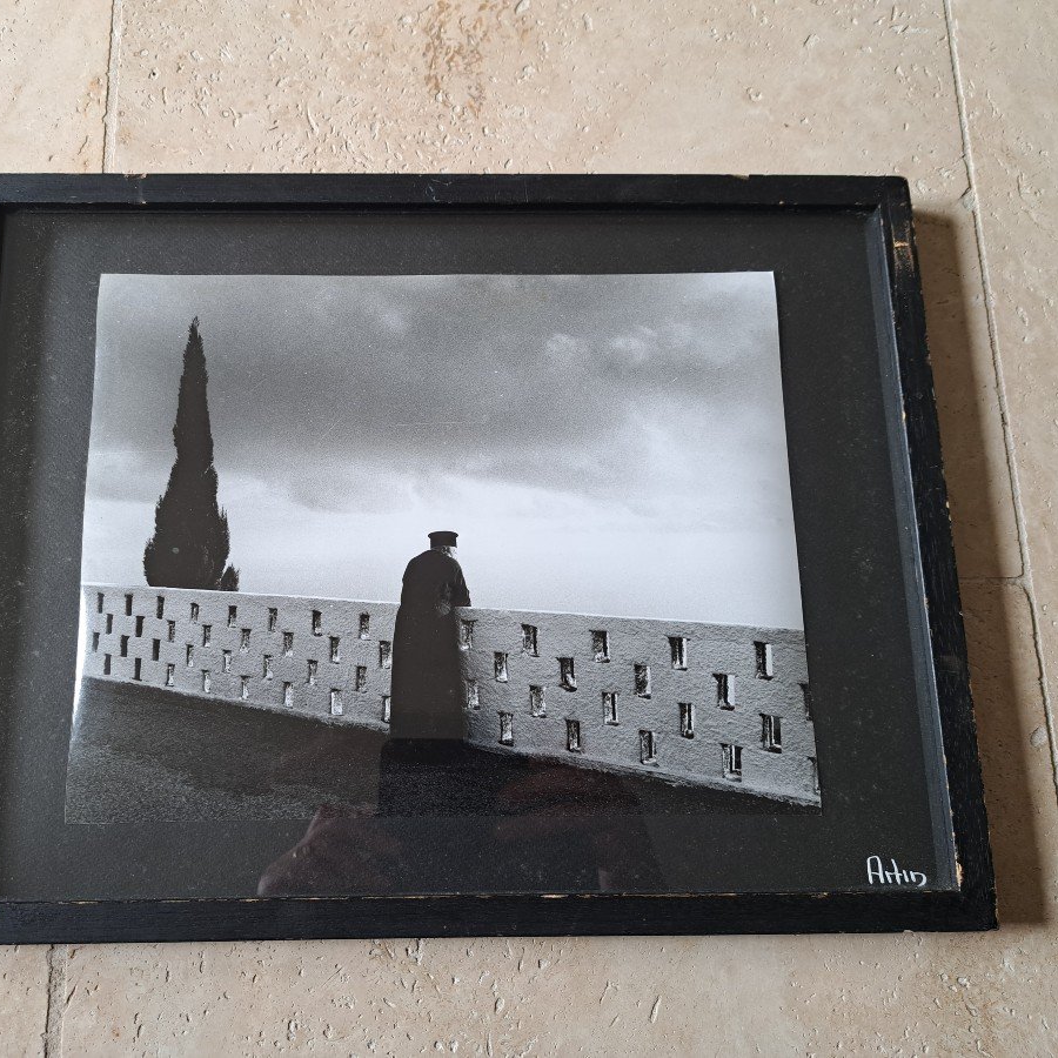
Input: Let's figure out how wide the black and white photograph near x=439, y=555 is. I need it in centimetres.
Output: That'd be about 29.7 cm.
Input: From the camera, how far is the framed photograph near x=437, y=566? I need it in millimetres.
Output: Its depth is about 434 mm.
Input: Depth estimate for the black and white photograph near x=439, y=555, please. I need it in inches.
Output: It's roughly 17.1 in from the lens.
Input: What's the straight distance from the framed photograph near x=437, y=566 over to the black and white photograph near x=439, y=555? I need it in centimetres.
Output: I'd say 0.5 cm.
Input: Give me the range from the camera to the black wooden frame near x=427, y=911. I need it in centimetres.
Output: That's 41.6 cm.
